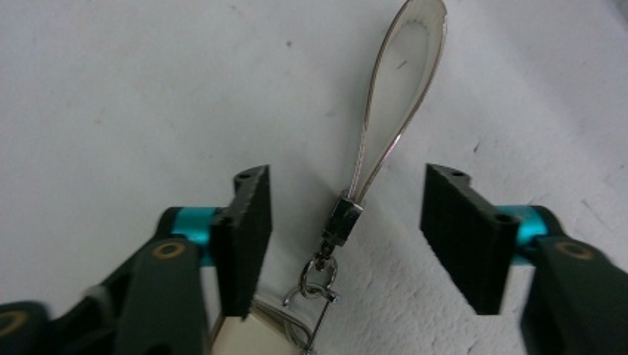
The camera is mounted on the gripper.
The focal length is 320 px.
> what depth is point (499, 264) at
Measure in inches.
I'd estimate 2.7 inches.
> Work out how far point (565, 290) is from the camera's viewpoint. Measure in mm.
53 millimeters from the camera.
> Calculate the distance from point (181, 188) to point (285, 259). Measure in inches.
They're about 1.9 inches apart.
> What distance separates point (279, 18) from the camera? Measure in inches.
The depth is 4.9 inches.
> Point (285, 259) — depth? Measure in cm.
The depth is 12.3 centimeters.
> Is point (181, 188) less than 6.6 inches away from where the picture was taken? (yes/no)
yes
